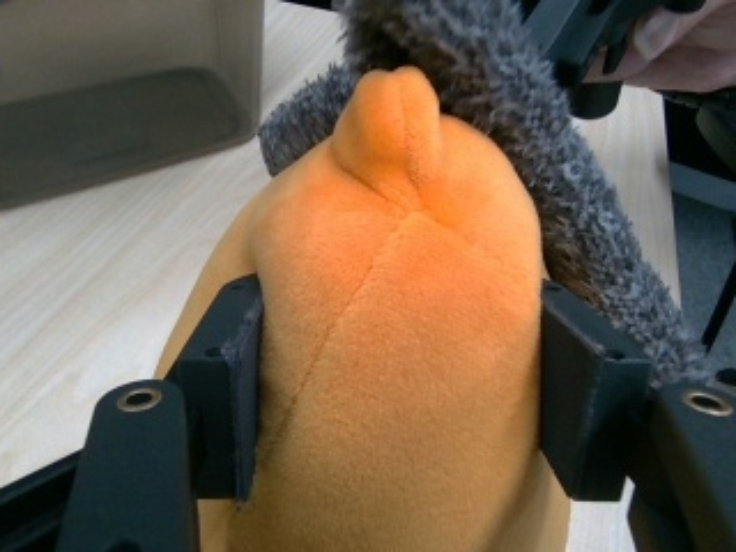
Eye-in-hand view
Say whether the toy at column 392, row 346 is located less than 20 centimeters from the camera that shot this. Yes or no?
Yes
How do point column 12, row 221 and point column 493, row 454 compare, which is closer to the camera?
Point column 493, row 454
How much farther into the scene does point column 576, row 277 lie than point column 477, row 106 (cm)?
2.4 centimeters
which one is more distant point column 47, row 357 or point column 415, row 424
Point column 47, row 357
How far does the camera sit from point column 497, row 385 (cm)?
8.0 centimeters
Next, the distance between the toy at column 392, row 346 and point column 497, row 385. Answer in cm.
1.8 centimeters
